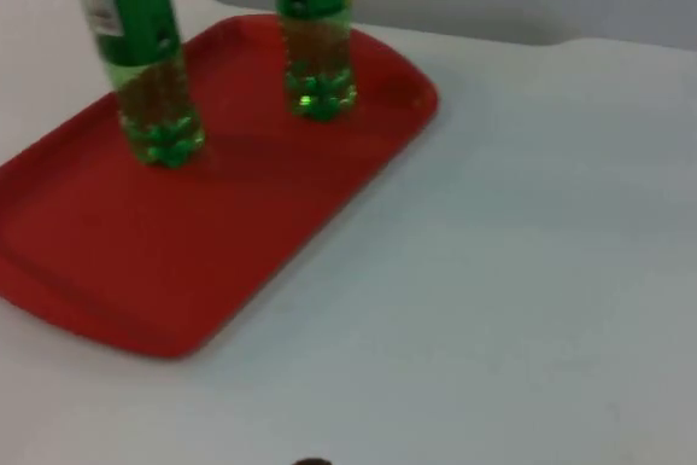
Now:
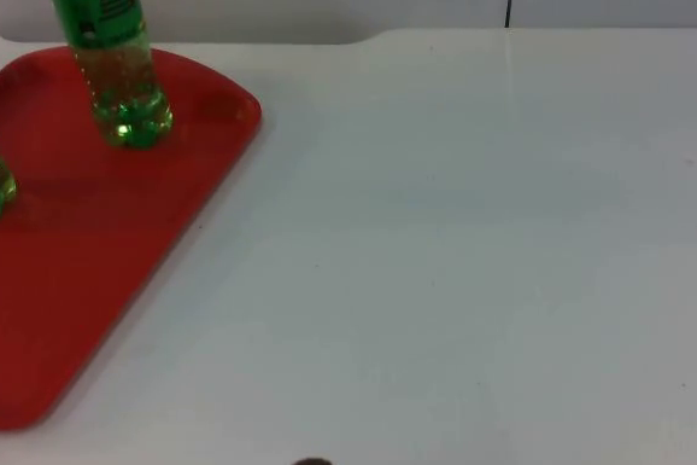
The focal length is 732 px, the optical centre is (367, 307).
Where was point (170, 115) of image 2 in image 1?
[353, 93]
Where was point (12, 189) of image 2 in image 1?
[200, 139]
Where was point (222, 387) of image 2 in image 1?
[354, 357]
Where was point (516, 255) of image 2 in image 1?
[676, 287]
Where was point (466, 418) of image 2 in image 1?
[590, 440]
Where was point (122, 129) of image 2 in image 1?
[304, 100]
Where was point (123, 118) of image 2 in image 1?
[310, 90]
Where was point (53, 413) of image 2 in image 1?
[200, 349]
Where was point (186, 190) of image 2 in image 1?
[354, 166]
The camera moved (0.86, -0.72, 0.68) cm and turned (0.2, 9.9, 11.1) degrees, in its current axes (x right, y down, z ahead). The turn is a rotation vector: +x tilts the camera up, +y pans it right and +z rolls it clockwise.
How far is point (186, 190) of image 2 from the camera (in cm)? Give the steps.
In image 1: (354, 166)
Lens distortion: small
Corrected for the turn = (354, 166) rotated by (-0.2, -9.9, -11.1) degrees = (199, 183)
Shift in x = 199 - 186 = 13 px
Pixels from centre = 199 - 367 = -168 px
Depth = (focal length * move right - pixels from centre * move ahead) / shift = (732 * 0.86 - (-168) * 0.68) / 13 = (629.52 - (-114.24)) / 13 = 743.76 / 13 = 57.2 cm
